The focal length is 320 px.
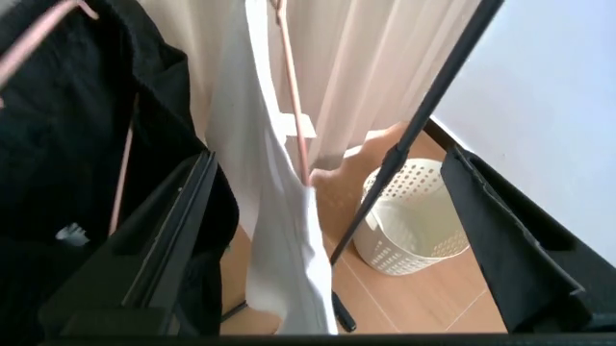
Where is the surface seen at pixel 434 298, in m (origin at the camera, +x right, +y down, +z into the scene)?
(0.480, 0.470, 1.138)

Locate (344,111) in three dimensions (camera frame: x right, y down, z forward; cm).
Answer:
(13.5, -21.5, 107.8)

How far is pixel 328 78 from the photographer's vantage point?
2.917ft

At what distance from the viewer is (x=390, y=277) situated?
1.173m

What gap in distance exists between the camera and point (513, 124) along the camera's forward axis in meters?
1.181

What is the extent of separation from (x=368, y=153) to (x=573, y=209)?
2.669 ft

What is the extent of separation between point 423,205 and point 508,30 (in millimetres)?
688

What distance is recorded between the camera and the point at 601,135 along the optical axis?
3.184 feet

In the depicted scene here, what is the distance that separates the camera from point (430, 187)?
1.171m

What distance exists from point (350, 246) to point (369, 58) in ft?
2.353

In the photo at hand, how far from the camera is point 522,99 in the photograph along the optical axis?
1118 mm

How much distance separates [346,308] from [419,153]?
30.91 inches

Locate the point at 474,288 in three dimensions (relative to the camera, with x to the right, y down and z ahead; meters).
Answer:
(0.649, 0.447, 1.168)

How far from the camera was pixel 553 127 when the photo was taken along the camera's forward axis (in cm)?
107.1

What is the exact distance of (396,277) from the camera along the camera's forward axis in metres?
1.175

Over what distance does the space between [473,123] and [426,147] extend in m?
0.232

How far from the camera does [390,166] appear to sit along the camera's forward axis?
482 millimetres

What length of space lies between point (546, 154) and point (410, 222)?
553 mm
